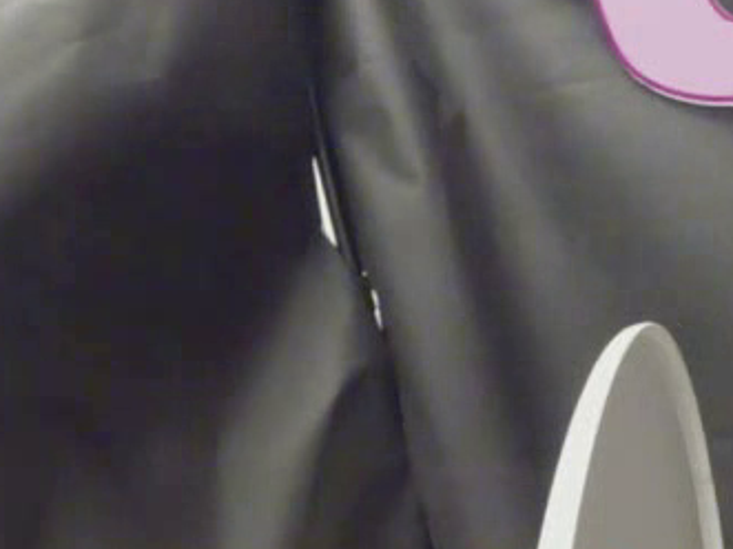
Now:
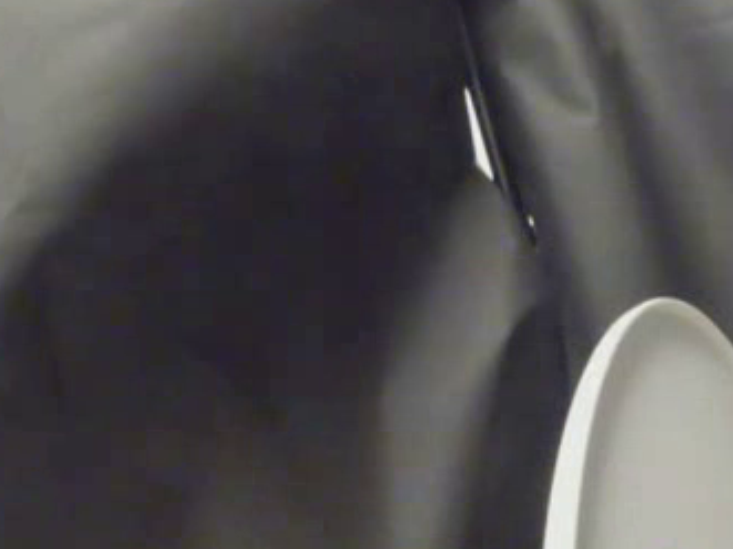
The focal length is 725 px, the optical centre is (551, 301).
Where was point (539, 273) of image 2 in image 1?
[369, 337]
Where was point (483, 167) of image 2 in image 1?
[327, 232]
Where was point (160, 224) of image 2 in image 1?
[11, 302]
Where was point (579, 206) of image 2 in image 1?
[406, 275]
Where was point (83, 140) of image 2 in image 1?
out of view
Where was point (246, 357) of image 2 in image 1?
[89, 421]
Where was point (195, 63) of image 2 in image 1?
[43, 149]
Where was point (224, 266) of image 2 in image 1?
[67, 339]
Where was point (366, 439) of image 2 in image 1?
[199, 495]
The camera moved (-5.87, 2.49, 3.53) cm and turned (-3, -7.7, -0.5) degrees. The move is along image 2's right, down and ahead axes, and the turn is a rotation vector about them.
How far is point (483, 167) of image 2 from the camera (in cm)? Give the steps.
Match in image 1: (327, 232)
Lens distortion: too large to triangulate
Estimated depth ≈ 57.4 cm
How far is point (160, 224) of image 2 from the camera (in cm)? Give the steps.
Match in image 1: (11, 302)
Lens distortion: too large to triangulate
Estimated depth ≈ 32.5 cm
